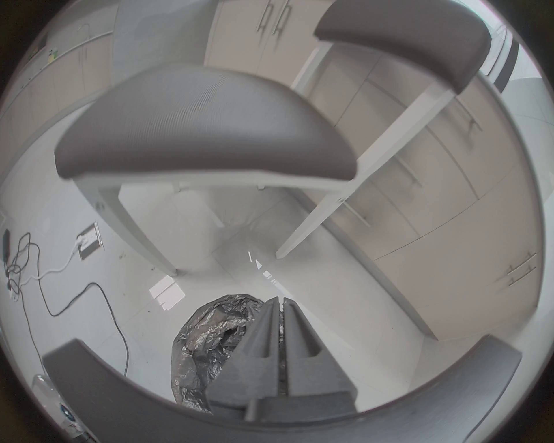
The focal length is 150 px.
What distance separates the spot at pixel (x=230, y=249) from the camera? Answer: 50.6 centimetres
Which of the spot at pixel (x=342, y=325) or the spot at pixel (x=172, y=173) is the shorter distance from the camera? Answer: the spot at pixel (x=172, y=173)
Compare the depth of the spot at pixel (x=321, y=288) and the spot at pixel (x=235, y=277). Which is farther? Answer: the spot at pixel (x=321, y=288)
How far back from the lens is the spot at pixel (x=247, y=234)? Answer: 55.9 centimetres
